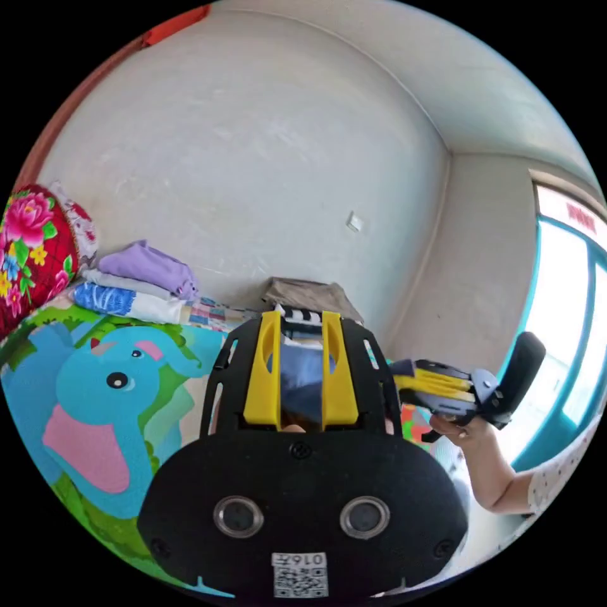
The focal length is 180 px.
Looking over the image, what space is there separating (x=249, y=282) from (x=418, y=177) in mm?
1728

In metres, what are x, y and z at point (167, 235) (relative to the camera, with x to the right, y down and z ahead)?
(-0.647, -0.338, 0.639)

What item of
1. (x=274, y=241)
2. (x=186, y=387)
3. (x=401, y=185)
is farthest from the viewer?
(x=401, y=185)

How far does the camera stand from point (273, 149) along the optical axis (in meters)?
0.687

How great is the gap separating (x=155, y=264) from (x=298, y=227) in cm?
72.8

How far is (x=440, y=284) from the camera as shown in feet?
4.850

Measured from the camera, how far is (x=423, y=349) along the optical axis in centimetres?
149.6

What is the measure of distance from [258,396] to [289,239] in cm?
97.1

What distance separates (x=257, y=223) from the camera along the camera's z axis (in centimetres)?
82.7

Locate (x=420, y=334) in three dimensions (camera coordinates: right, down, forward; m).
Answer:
(1.140, 0.267, 1.565)

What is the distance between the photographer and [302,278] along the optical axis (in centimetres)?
107.4

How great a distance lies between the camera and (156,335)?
0.408 m

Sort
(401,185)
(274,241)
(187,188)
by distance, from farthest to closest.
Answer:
(401,185) > (274,241) > (187,188)

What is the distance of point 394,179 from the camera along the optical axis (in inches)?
42.36

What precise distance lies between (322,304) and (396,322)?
134.6 centimetres

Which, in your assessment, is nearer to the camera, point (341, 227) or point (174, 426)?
point (174, 426)

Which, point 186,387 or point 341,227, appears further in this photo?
point 341,227

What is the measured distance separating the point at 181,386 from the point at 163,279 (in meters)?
0.375

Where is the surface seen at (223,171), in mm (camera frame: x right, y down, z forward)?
(-393, -647, 639)

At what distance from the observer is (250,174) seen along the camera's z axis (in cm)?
70.3

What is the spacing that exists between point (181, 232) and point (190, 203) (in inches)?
5.70

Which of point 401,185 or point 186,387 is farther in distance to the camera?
point 401,185

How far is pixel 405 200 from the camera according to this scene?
1.207 m
